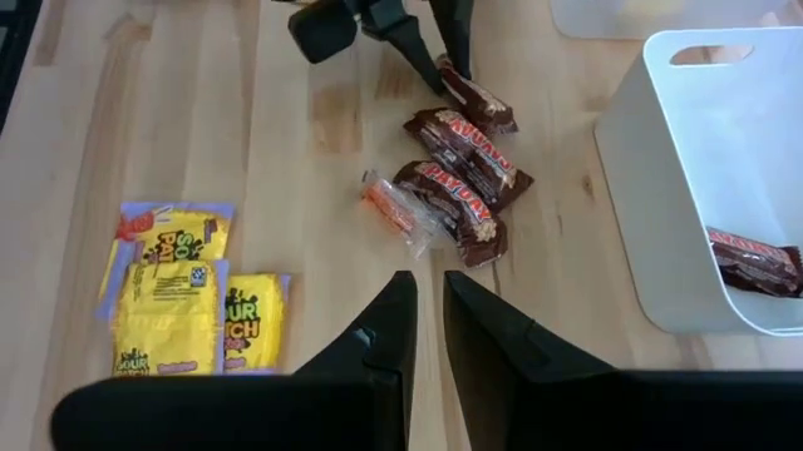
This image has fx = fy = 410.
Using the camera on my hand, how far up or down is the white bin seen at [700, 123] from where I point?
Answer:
0.016m up.
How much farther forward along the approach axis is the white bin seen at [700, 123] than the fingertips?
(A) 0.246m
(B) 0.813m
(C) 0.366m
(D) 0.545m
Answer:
A
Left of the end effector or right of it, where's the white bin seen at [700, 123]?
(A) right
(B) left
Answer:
A
